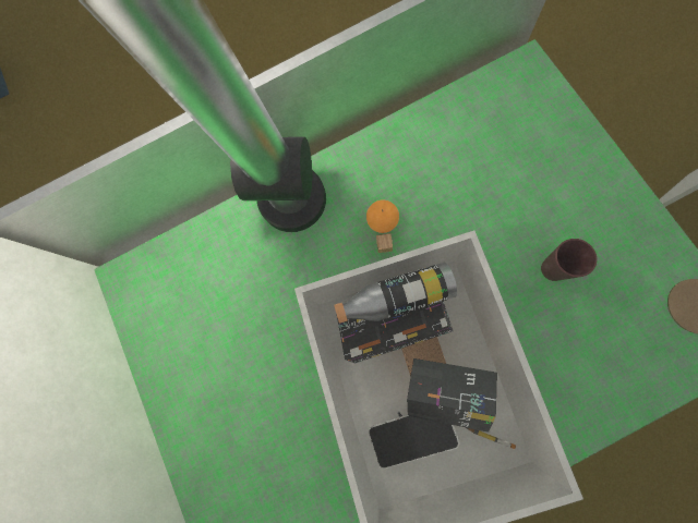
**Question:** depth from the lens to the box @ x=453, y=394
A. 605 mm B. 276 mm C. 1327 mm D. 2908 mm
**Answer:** A. 605 mm

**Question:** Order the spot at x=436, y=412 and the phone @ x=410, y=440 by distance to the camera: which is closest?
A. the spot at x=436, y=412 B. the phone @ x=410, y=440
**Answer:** A. the spot at x=436, y=412

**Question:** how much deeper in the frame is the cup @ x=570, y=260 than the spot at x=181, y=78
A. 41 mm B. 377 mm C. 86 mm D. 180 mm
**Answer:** B. 377 mm

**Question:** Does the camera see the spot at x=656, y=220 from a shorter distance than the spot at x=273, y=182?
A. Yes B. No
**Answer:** B. No

